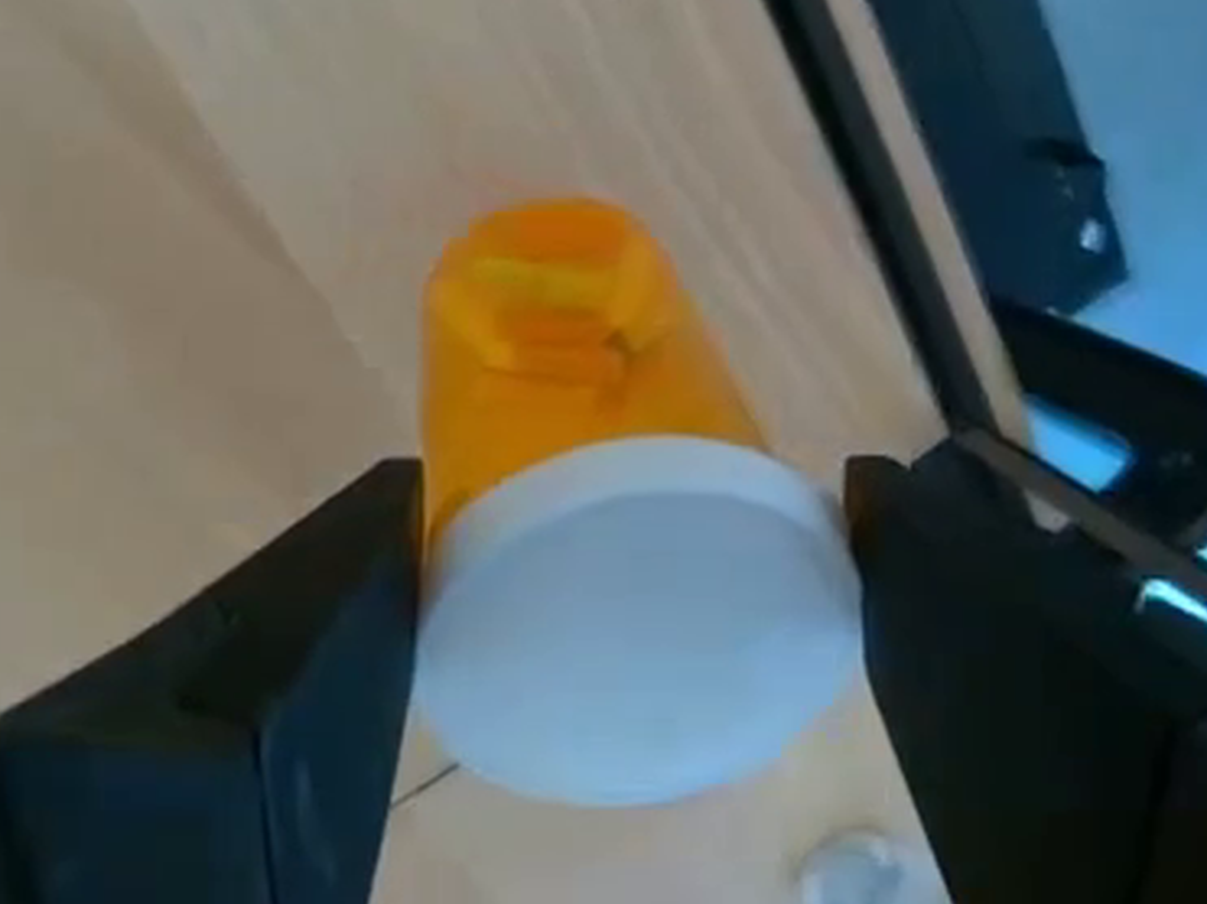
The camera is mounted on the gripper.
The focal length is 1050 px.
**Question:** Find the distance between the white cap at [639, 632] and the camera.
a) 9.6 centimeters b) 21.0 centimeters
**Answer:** a) 9.6 centimeters

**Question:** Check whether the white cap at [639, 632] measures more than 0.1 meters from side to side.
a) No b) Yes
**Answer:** a) No

